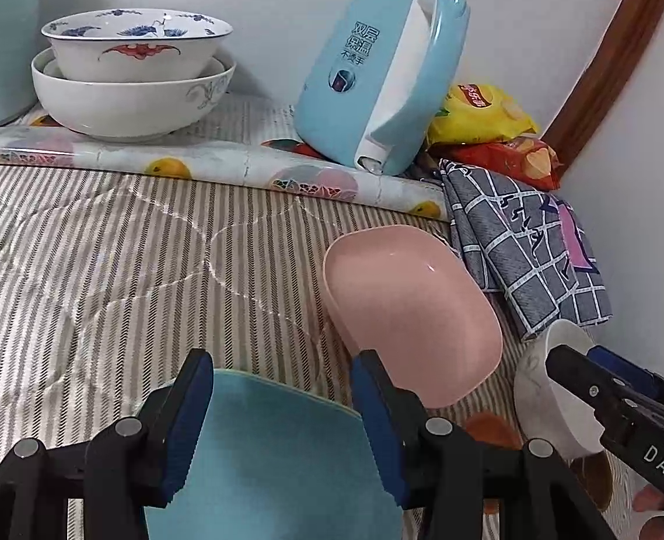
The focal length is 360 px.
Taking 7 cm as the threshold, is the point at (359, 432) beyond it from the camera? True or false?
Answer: True
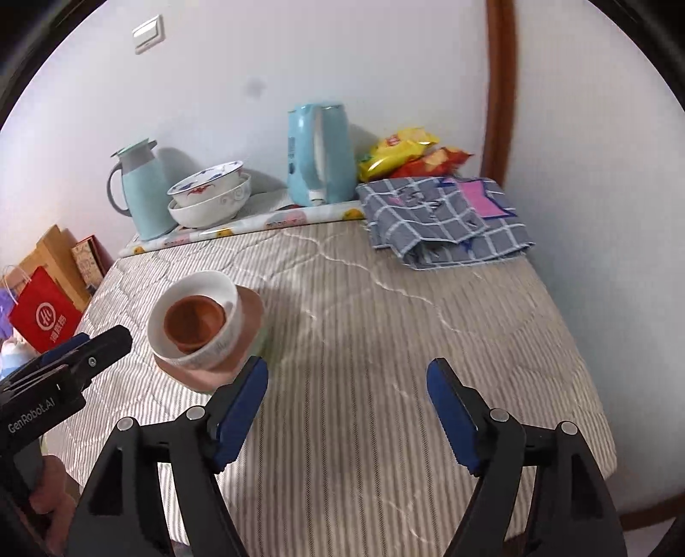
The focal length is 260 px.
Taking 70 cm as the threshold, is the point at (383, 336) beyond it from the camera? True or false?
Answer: False
